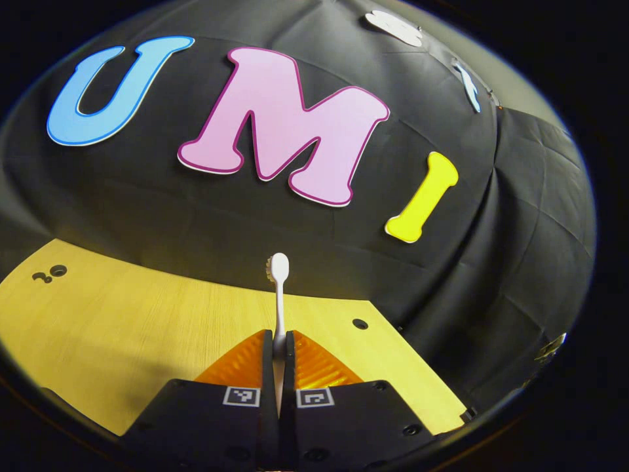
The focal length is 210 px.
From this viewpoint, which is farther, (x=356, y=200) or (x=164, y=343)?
(x=356, y=200)

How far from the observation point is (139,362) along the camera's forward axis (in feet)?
0.59

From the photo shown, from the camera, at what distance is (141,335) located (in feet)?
0.75

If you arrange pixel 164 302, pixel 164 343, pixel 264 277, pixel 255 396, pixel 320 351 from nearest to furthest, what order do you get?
pixel 255 396 < pixel 320 351 < pixel 164 343 < pixel 164 302 < pixel 264 277

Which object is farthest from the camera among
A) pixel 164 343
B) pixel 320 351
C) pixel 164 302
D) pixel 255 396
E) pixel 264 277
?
pixel 264 277

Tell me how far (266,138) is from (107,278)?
483mm

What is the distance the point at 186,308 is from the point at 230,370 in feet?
1.22

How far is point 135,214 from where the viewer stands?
0.31 m

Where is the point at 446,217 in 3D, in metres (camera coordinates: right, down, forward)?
(0.431, -0.067, 0.581)

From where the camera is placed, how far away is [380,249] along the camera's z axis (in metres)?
0.55

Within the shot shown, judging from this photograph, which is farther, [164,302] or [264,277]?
[264,277]

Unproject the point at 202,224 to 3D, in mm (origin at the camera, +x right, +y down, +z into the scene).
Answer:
(-224, -28, 377)

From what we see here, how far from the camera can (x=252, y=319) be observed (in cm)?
42.4

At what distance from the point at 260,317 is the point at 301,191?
33.0 cm

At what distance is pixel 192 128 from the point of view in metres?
0.26

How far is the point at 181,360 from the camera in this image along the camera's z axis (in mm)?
234

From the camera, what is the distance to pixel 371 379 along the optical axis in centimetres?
35.7

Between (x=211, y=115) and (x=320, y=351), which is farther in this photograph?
(x=211, y=115)

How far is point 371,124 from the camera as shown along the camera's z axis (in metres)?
0.36

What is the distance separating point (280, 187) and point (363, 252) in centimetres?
29.3

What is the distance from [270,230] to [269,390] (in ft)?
1.26

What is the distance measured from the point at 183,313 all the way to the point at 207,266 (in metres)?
0.14

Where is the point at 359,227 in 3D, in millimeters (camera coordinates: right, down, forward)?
(107, -22, 490)
